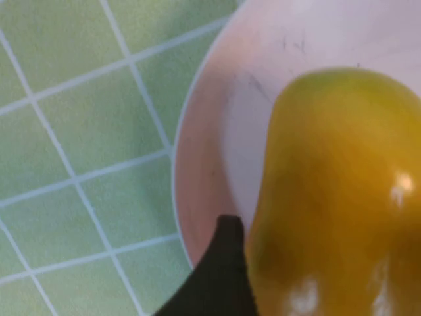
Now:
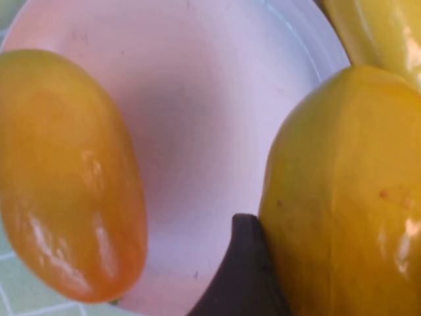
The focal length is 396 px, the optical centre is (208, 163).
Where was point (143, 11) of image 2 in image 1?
[387, 9]
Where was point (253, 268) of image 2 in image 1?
on the gripper
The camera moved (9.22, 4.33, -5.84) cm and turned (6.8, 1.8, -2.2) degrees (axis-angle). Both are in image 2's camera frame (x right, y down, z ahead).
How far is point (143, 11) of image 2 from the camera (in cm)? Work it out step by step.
In image 1: (387, 9)
Lens distortion: small
Without the rotation = (387, 9) rotated by (-6.8, -1.8, 2.2) degrees = (371, 69)
Parallax in x = 371 − 143 = 228 px
Pixels from centre = 371 − 208 = 163 px
Depth = (focal length × move right − pixels from centre × move ahead) ÷ parallax = (396 × 9.22 − 163 × (-5.84)) ÷ 228 = (3651.12 − (-951.92)) ÷ 228 = 4603.04 ÷ 228 = 20.2 cm
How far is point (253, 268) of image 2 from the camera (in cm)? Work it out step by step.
In image 1: it moves with the camera, so can't triangulate
Depth by eye ≈ 8.0 cm
